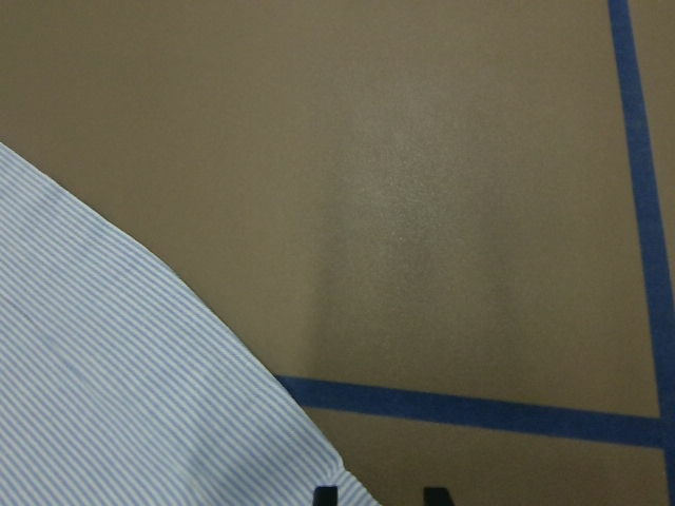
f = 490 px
Operator: Range to pixel x=263, y=327? (in inches) Tell me briefly.
Robot: Depth: 7.5 inches.
Operator: Give the 3D distance separating pixel x=411, y=462 and pixel x=445, y=478. (in inches) Tell me briefly.
Robot: 0.5 inches or so.
Operator: What's the range from the camera to pixel x=411, y=462? (in inches) Tell me briefly.
Robot: Around 6.6 inches.
Operator: Please report the distance between the lens and pixel x=46, y=274. (in inches) Tell me briefly.
Robot: That's 8.1 inches.
